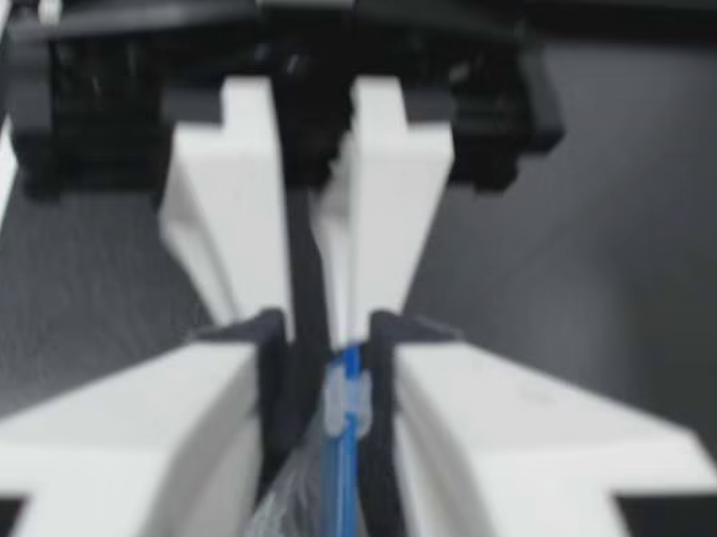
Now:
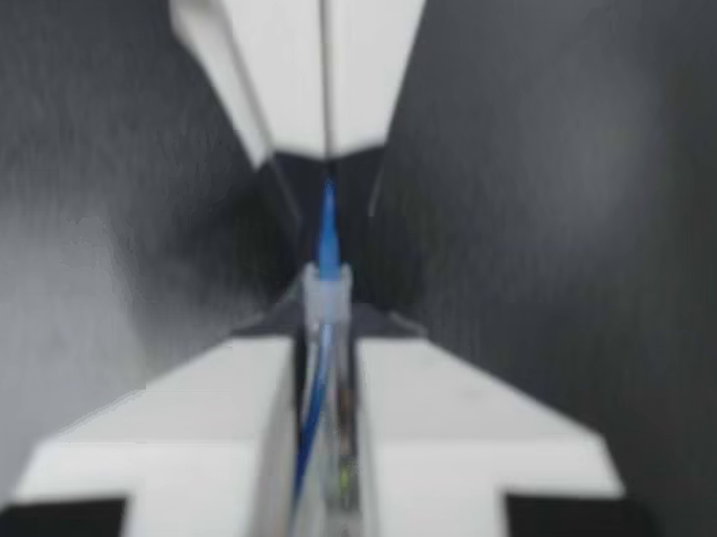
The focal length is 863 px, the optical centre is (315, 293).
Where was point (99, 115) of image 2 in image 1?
[119, 308]
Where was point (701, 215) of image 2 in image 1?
[654, 405]
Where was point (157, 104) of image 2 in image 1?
[171, 299]
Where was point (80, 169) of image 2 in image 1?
[99, 354]
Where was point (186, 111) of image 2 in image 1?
[195, 306]
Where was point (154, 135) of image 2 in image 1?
[167, 326]
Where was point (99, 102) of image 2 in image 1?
[119, 296]
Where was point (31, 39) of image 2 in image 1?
[63, 242]
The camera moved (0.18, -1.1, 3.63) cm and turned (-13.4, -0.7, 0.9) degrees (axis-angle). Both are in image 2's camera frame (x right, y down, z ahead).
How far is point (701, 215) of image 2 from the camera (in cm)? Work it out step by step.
Match in image 1: (654, 405)
Lens distortion: small
With the camera's turn undone = (654, 405) rotated by (13.4, 0.7, -0.9) degrees = (666, 197)
Shift in x = 666 − 701 = -35 px
Pixels from centre = 666 − 315 = 351 px
Depth = (focal length × move right − pixels from centre × move ahead) / shift = (863 × 0.18 − 351 × 3.63) / (-35) = (155.34 − 1274.13) / (-35) = -1118.79 / (-35) = 32.0 cm
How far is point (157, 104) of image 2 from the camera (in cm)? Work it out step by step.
Match in image 1: (171, 299)
Lens distortion: small
With the camera's turn undone = (171, 299) rotated by (13.4, 0.7, -0.9) degrees = (177, 96)
Shift in x = 177 − 157 = 20 px
Pixels from centre = 177 − 315 = -138 px
Depth = (focal length × move right − pixels from centre × move ahead) / shift = (863 × 0.18 − (-138) × 3.63) / 20 = (155.34 − (-500.94)) / 20 = 656.28 / 20 = 32.8 cm
